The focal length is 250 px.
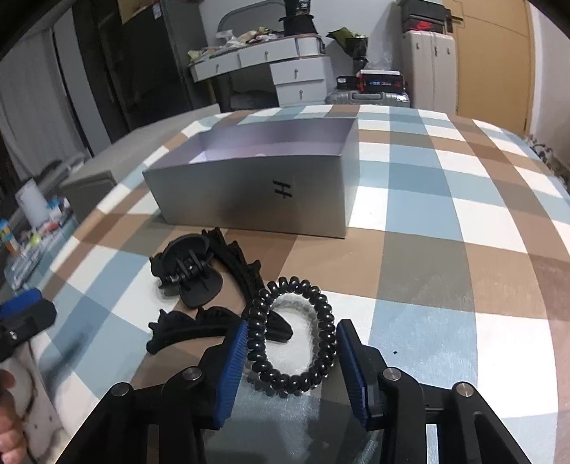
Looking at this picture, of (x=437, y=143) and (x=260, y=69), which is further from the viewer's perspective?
(x=260, y=69)

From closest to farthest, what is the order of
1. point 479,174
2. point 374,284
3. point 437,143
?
point 374,284, point 479,174, point 437,143

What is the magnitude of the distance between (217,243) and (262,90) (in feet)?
6.827

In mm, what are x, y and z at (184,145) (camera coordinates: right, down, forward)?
(-112, -98, 254)

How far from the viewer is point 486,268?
13.2 centimetres

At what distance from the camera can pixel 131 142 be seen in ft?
1.740

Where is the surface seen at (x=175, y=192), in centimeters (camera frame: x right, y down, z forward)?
(-9.8, -3.7, 20.9)

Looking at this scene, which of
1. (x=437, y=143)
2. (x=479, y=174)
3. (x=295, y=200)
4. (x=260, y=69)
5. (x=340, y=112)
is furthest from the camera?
(x=260, y=69)

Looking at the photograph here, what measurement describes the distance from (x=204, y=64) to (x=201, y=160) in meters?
1.746

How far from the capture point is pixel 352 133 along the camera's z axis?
183 mm

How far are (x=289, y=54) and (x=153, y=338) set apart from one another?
66.35 inches

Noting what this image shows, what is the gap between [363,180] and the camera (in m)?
0.242

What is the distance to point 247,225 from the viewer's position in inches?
8.09

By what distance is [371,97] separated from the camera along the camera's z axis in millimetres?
1163

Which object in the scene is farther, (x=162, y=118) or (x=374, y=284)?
(x=162, y=118)

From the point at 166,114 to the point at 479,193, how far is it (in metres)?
2.259

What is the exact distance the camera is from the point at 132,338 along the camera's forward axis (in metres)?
0.142

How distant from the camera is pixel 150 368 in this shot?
12.3 centimetres

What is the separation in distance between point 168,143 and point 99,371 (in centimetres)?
45.6

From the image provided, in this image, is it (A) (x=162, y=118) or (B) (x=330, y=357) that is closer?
(B) (x=330, y=357)

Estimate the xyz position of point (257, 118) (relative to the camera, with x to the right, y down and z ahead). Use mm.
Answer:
(-65, -264, 538)

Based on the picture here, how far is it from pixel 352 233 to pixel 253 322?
103 mm

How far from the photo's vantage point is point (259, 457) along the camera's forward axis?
0.079 meters
